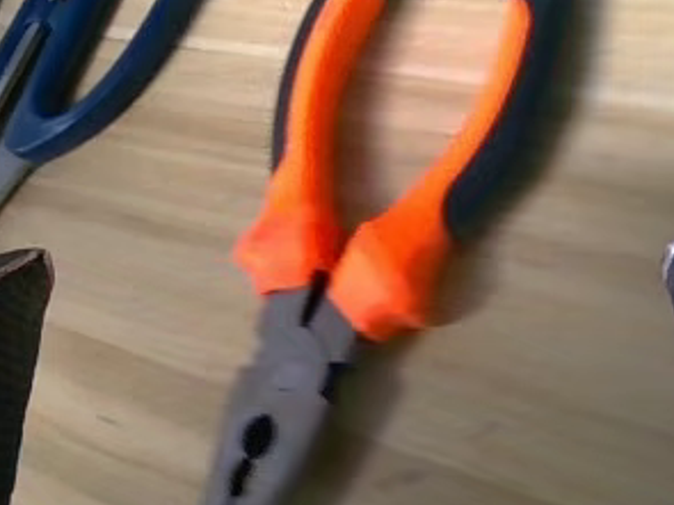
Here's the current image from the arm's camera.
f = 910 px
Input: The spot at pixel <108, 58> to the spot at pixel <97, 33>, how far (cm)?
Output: ~1.0 centimetres
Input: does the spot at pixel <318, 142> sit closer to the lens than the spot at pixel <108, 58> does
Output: Yes
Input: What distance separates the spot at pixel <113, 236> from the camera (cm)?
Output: ~23.2 centimetres
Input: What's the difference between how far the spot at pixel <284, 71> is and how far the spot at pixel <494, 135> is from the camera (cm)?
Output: ~3.0 centimetres
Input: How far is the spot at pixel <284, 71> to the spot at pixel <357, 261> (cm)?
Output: ~5.7 centimetres
